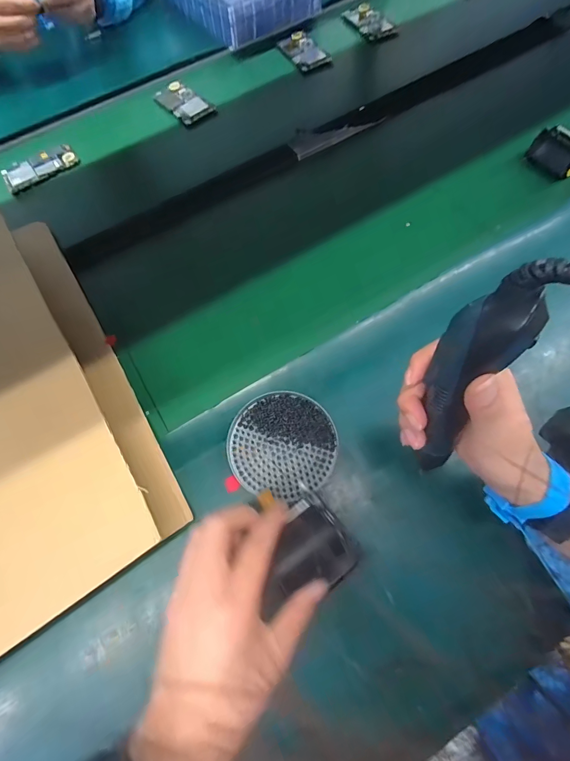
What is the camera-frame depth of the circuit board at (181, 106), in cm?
65.5
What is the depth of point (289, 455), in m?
0.38
